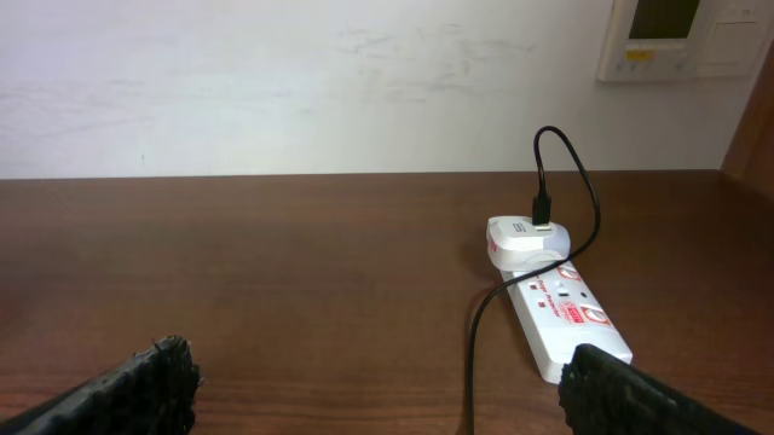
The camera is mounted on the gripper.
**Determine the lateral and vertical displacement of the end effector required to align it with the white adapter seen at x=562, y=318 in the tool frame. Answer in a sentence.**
The gripper should go 5.5 inches right and 5.1 inches down.

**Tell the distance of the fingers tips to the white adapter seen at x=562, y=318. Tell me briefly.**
Close to 10.1 inches.

